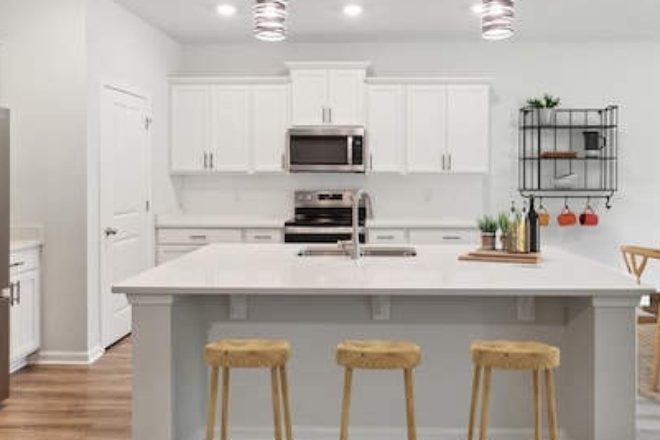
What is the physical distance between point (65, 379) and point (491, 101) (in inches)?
172

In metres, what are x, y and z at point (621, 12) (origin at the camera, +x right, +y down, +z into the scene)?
(2.26, -1.61, 5.12)

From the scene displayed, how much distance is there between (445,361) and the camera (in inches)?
118

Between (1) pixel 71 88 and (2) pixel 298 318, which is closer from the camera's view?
(2) pixel 298 318

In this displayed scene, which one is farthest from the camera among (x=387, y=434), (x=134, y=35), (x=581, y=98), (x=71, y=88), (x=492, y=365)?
(x=581, y=98)

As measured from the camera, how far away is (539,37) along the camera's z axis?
6.01 m

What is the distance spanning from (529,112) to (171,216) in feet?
11.3

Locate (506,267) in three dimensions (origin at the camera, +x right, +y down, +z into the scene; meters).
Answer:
(0.79, 0.21, 2.97)

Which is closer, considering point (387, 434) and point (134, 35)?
point (387, 434)

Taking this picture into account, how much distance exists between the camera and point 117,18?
5.00 meters

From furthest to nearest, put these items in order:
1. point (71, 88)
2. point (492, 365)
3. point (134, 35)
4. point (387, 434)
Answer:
1. point (134, 35)
2. point (71, 88)
3. point (387, 434)
4. point (492, 365)

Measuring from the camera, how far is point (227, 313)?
304cm

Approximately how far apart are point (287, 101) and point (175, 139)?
1095 millimetres

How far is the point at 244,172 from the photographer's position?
6.15m

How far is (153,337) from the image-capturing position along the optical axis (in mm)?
2650

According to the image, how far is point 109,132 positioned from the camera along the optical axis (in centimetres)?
486

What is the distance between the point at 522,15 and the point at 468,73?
108cm

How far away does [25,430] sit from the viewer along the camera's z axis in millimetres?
3330

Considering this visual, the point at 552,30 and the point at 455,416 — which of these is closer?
the point at 455,416

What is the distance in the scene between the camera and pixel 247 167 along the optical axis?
20.1 feet

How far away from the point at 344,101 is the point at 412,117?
24.4 inches

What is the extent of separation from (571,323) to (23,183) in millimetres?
3572

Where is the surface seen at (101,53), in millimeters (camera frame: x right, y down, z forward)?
(-1600, -1164, 4730)
